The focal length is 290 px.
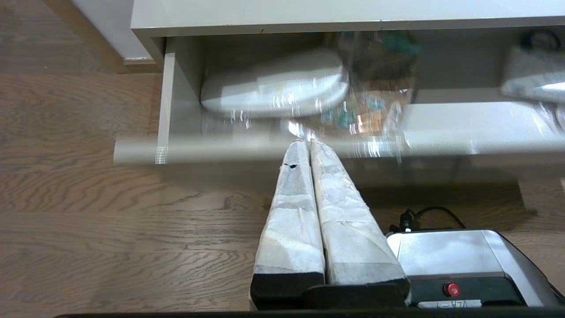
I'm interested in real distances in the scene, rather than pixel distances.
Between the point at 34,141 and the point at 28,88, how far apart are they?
225 mm

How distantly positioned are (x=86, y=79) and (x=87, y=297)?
0.756 m

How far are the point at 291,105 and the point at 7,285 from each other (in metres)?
1.055

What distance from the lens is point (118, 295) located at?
33.37 inches

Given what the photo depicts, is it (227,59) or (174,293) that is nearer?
(227,59)

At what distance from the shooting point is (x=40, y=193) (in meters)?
0.942

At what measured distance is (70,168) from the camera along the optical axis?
3.147 feet

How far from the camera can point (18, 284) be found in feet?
2.860

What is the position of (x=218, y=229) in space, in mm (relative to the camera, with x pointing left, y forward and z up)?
(205, 892, -204)

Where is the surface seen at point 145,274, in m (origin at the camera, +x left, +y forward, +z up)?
(0.418, 0.860, -0.333)

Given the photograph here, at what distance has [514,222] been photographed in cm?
87.0

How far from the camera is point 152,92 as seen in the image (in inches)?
40.34

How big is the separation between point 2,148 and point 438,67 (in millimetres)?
1371

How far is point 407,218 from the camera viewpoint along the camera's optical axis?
2.262 ft

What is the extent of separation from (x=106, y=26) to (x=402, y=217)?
0.995m

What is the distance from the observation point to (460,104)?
569 mm

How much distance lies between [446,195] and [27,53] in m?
1.606

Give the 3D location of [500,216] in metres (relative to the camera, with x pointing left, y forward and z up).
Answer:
(-0.667, 0.876, -0.162)

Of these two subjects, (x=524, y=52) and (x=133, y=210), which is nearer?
(x=524, y=52)

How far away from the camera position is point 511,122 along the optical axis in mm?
558

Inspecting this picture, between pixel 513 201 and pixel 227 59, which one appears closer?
pixel 227 59
